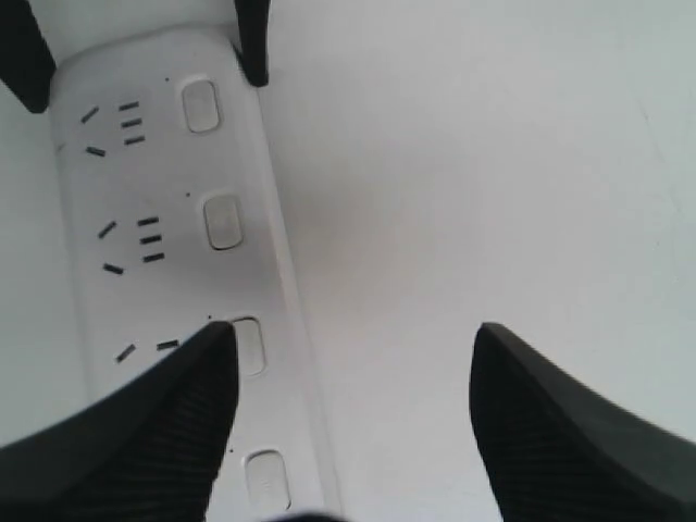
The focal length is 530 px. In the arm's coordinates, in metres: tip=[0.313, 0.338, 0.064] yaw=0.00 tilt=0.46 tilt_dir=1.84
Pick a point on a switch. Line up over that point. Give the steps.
Switch: at (223, 225)
Going straight down, the gripper lands at: (374, 349)
Error right in the image ≈ -0.050 m
Error up in the image ≈ 0.043 m
Image right, in the arm's axes = (cos(yaw), sin(yaw)) = (cos(0.00), sin(0.00)) = (1.000, 0.000)
Image up, in the arm's axes = (-sin(yaw), cos(yaw)) = (0.000, 1.000)
Move = error right × image right + error up × image up = -0.050 × (1.000, 0.000) + 0.043 × (0.000, 1.000) = (-0.050, 0.043) m
New position = tip + move = (0.313, 0.338) + (-0.050, 0.043) = (0.263, 0.381) m
Length of the move = √((-0.050)² + 0.043²) = 0.066 m
Lined up before the move (within 0.02 m)? 0.066 ≥ 0.02, so no
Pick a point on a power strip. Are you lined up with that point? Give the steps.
Power strip: at (177, 239)
Going straight down, the gripper lands at: (374, 349)
Error right in the image ≈ -0.065 m
Error up in the image ≈ 0.038 m
Image right, in the arm's axes = (cos(yaw), sin(yaw)) = (cos(0.00), sin(0.00)) = (1.000, 0.000)
Image up, in the arm's axes = (-sin(yaw), cos(yaw)) = (0.000, 1.000)
Move = error right × image right + error up × image up = -0.065 × (1.000, 0.000) + 0.038 × (0.000, 1.000) = (-0.065, 0.038) m
New position = tip + move = (0.313, 0.338) + (-0.065, 0.038) = (0.248, 0.376) m
Length of the move = √((-0.065)² + 0.038²) = 0.075 m
Lined up (within 0.02 m)? 0.075 ≥ 0.02, so no
